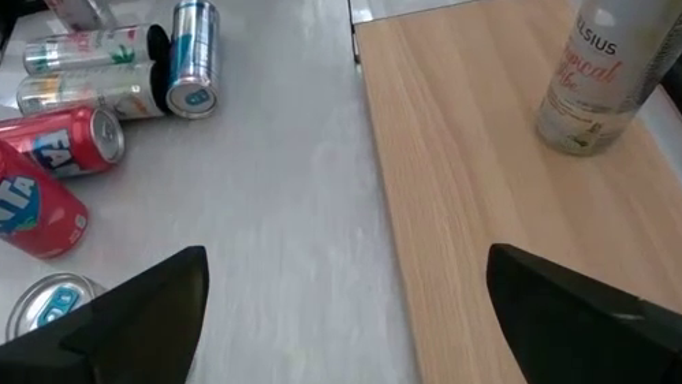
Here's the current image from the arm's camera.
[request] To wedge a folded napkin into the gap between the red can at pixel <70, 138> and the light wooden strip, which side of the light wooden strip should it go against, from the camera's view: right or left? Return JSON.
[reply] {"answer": "left"}
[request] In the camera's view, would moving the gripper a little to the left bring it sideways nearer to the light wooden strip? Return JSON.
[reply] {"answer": "no"}
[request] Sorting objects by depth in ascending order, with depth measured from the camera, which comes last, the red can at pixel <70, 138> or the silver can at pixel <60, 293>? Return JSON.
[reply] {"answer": "the red can"}
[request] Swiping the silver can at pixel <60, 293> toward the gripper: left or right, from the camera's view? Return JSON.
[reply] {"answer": "right"}
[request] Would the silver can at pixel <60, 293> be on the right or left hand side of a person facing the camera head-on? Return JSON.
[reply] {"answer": "right"}
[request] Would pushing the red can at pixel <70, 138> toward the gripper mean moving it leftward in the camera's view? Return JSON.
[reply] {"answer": "no"}
